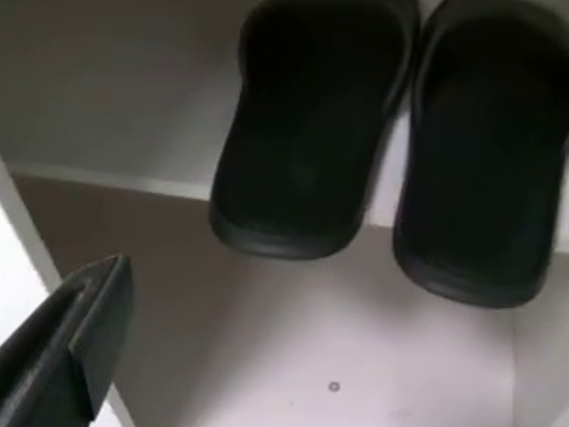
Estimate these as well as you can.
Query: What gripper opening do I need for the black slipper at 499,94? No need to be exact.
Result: Looks like 7 cm.
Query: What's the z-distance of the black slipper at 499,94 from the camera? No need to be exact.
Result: Its depth is about 31 cm.
